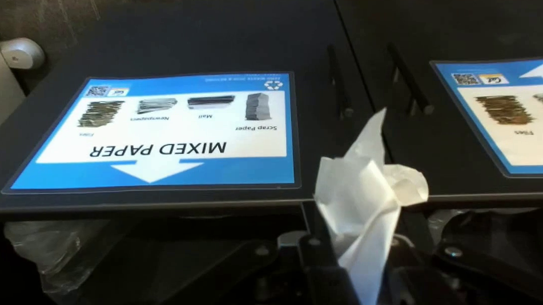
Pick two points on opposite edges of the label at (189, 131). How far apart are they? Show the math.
Physical size ≈ 27.6 cm
Endpoints: (47, 135), (292, 129)
Size in pixels = sqrt((292 - 47)^2 + (135 - 129)^2) = 245 px
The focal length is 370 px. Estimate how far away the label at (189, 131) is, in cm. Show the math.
Distance from the camera = focal length * physical size / size in pixels = 370 * 27.6 / 245 = 41.7 cm
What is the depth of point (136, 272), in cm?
59.8
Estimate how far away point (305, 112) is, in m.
0.427
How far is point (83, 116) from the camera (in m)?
0.442
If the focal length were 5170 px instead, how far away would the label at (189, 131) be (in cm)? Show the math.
Distance from the camera = focal length * physical size / size in pixels = 5170 * 27.6 / 245 = 582.4 cm
